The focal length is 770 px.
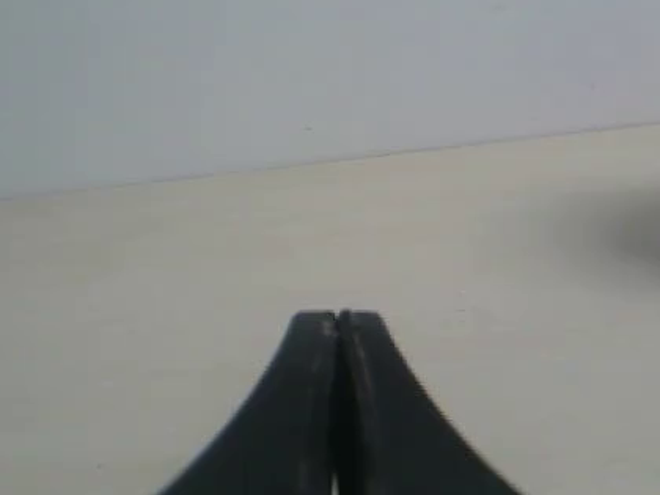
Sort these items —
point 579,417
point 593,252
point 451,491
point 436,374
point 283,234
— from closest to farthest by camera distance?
1. point 451,491
2. point 579,417
3. point 436,374
4. point 593,252
5. point 283,234

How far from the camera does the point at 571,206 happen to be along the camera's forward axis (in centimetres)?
57.7

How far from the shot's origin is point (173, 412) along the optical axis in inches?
17.24

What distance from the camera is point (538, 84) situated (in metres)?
0.660

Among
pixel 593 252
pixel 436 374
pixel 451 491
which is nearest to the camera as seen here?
pixel 451 491

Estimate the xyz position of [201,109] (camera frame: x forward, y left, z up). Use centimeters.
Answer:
(66.6, 11.2, 12.0)

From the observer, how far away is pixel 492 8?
0.620 metres

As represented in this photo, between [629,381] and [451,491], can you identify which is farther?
[629,381]

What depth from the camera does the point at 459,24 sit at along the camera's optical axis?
24.71 inches

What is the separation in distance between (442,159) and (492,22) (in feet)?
0.408

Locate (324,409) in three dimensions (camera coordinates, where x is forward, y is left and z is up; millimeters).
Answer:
(90, 1, -18)

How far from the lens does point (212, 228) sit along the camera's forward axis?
61.7cm

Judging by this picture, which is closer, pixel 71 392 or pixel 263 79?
pixel 71 392

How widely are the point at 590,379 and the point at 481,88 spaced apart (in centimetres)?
31.8

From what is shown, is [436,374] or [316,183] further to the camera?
[316,183]

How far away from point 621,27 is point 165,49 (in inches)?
15.05

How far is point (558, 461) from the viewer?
0.377 m

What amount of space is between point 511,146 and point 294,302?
27.9 centimetres

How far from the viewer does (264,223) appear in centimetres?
61.2

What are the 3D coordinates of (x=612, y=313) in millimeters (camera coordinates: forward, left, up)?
(465, -167, -38)

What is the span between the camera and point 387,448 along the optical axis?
3.22 inches

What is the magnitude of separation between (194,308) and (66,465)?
136 millimetres

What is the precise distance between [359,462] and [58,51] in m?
0.624
